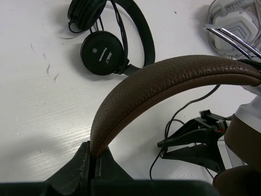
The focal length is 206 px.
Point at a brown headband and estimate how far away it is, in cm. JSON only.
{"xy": [166, 80], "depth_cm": 9.9}
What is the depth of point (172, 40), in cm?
47.0
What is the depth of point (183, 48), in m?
0.48
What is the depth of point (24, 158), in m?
0.28
